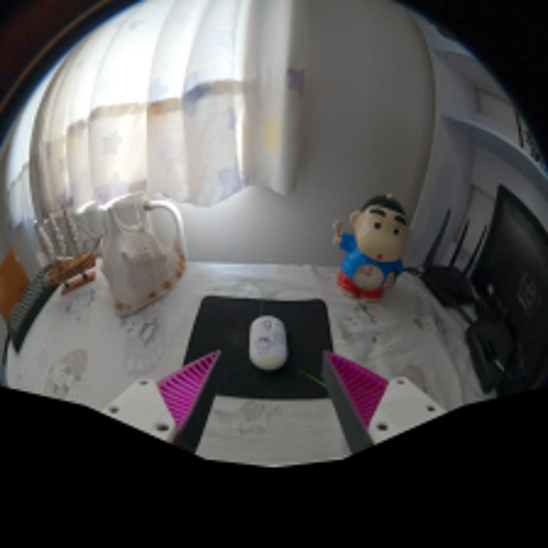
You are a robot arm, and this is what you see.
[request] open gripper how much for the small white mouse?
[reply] 5.4 centimeters
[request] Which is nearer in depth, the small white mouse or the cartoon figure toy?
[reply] the small white mouse
